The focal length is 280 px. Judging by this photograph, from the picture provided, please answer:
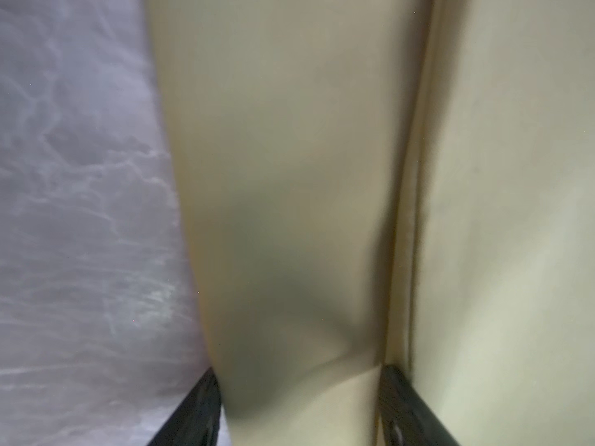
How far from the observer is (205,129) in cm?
7.8

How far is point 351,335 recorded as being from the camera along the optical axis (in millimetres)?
96

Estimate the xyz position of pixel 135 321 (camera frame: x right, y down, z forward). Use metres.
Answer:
(-0.051, 0.029, 0.089)

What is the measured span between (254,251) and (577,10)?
10.5 centimetres

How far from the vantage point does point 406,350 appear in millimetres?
96

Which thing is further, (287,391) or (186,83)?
(287,391)

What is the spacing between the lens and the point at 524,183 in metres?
0.078

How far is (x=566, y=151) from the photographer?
0.077 m

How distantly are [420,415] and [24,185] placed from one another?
12.0cm

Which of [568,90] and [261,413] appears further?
[261,413]

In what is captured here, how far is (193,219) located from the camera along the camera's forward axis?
0.083m

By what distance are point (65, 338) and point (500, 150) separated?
13.9 centimetres

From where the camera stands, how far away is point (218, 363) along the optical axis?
0.306ft

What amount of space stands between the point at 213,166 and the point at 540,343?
12.0 centimetres

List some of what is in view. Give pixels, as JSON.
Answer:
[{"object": "olive cloth", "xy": [294, 196]}]

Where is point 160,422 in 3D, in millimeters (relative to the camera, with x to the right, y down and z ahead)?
(-48, 66, 99)

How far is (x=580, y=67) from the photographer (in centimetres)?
7.2
